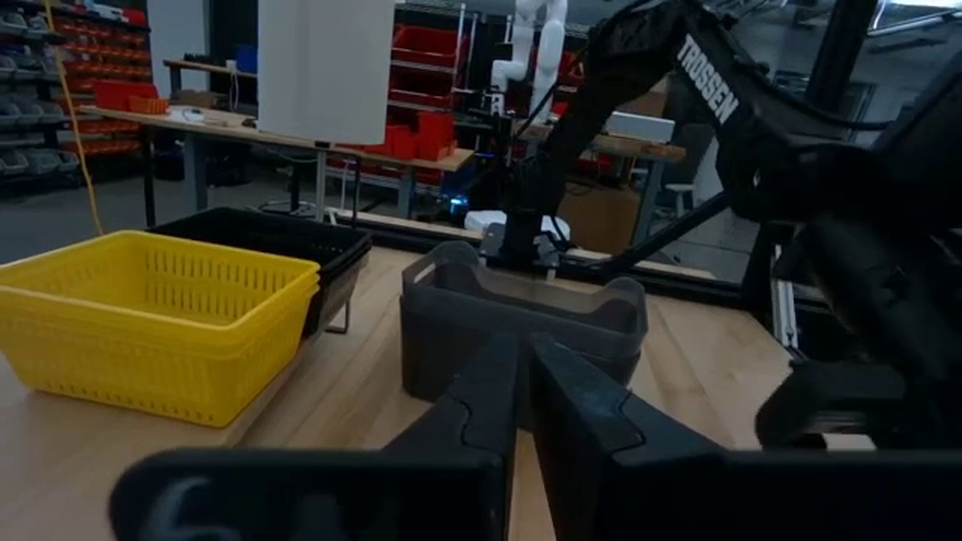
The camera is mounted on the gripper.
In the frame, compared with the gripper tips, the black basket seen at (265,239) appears higher.
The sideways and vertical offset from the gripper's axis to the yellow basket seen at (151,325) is 18.5 cm to the left and 5.5 cm down.
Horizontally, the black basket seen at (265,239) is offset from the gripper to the left.
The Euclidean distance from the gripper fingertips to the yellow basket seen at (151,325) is 23.3 cm.
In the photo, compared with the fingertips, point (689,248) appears higher.
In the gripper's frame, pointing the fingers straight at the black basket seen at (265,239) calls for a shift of 22.1 cm to the left and 7.1 cm down.
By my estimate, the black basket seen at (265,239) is 46.4 cm from the camera.
